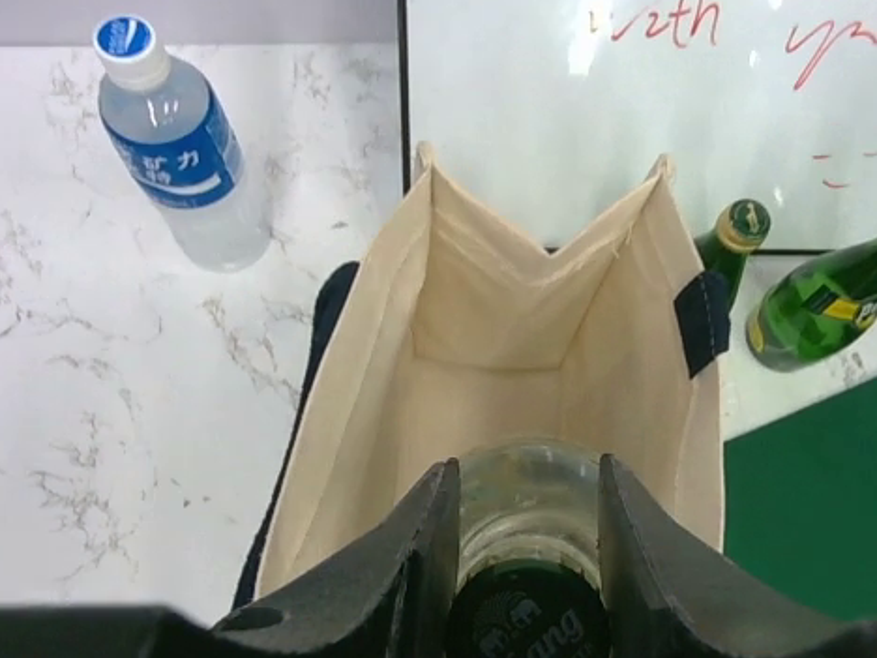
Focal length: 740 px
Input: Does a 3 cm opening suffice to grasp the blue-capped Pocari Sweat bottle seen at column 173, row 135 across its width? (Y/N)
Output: N
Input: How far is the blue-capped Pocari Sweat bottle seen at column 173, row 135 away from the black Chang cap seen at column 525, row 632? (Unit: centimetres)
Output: 38.8 cm
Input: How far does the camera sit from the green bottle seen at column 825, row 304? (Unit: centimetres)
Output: 49.1 cm
